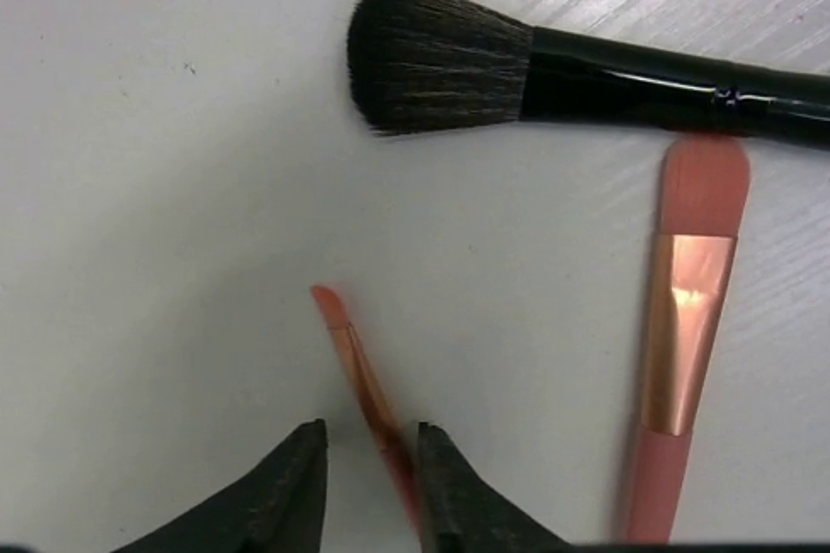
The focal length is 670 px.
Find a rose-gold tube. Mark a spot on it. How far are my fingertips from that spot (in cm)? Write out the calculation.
Where the fingertips would meet: at (370, 436), depth ≈ 14.9 cm
Rose-gold tube: at (691, 267), depth ≈ 12.8 cm
Ahead = object depth − fingertip depth = 12.8 − 14.9 = -2.1 cm
Right of the fingertips ≈ 6.3 cm
Down from the fingertips ≈ -3.5 cm
Straight-line distance = √(ahead² + right² + down²) = √((-2.1)² + 6.3² + (-3.5)²) = 7.5 cm
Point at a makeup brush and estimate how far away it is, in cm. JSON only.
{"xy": [437, 62], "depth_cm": 11.5}
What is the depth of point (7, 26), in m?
0.127
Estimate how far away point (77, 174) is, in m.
0.137
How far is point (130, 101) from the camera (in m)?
0.130
